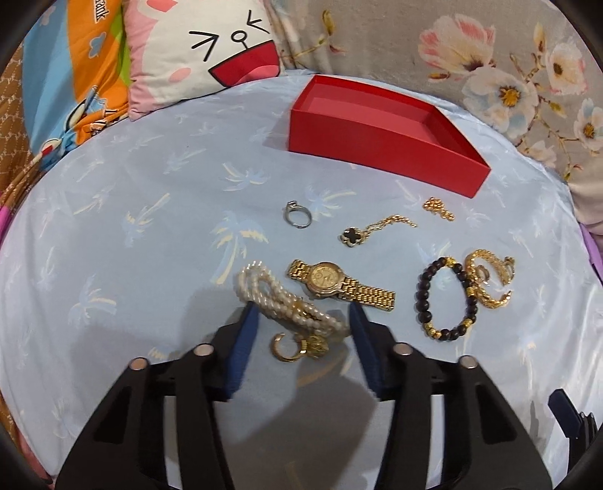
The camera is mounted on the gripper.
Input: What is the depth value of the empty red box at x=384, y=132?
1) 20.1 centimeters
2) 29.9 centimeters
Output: 1
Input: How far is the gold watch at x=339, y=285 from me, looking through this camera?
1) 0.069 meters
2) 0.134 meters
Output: 2
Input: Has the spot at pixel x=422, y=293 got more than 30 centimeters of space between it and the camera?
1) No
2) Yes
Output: 1
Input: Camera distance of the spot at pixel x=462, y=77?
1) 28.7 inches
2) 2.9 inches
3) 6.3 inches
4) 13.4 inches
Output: 4
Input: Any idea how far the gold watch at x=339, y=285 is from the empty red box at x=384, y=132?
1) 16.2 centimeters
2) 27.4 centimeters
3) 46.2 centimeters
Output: 1
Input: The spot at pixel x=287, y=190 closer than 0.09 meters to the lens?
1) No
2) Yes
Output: 1
